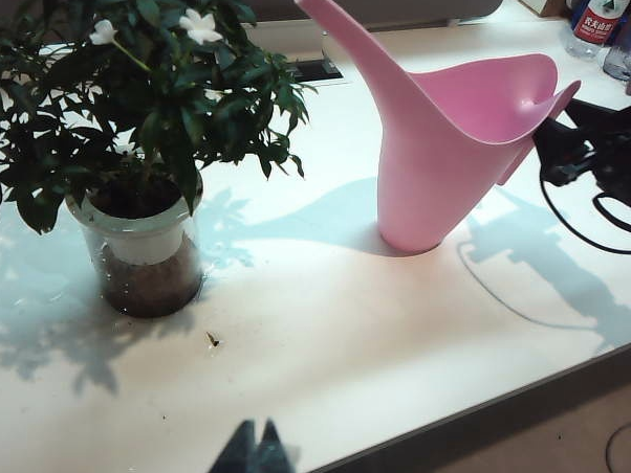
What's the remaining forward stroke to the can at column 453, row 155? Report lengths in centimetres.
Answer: 34.8 centimetres
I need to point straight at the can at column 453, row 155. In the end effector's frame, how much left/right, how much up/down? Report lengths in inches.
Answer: 5.4 inches right; 2.1 inches down
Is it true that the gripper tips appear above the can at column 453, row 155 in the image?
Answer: no
